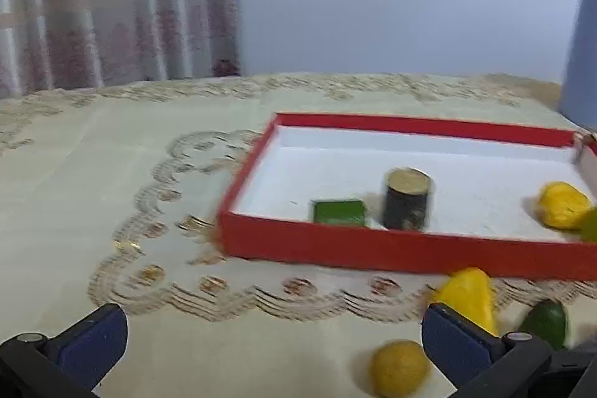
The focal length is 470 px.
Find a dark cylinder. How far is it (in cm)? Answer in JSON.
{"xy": [406, 199], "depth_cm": 30.3}
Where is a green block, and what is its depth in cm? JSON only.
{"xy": [339, 212], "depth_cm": 29.2}
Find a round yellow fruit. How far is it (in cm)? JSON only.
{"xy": [397, 369], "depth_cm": 19.4}
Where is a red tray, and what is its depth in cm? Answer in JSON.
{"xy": [434, 252], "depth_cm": 26.9}
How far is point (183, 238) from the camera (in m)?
0.328
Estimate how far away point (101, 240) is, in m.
0.330
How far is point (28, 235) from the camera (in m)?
0.336
